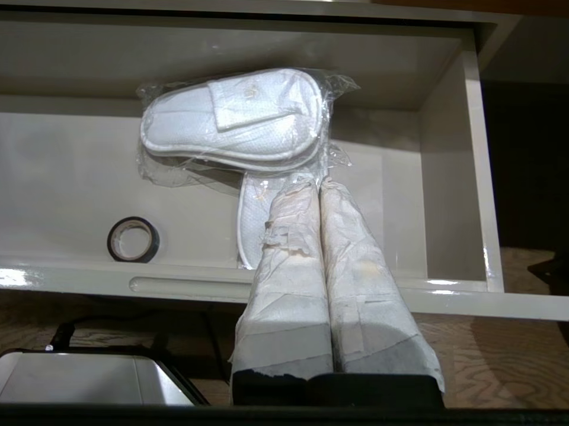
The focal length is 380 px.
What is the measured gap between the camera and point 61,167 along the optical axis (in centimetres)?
49.8

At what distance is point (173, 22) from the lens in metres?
0.433

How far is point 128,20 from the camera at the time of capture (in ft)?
1.434

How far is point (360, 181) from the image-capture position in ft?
1.589

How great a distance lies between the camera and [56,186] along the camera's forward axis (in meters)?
0.491

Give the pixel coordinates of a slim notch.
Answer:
(188, 287)

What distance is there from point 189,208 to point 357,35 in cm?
28.4

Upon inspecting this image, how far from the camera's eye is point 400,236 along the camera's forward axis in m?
0.464

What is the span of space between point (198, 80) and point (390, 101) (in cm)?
26.2

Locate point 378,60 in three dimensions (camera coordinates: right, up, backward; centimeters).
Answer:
(11.0, 18.0, -44.8)

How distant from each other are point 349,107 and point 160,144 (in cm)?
26.4

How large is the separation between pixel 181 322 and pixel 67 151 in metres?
0.487

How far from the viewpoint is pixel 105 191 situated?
48.8 cm

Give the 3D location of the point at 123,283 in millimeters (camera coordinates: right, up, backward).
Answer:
(-143, -62, -335)

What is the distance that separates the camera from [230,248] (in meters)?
0.471
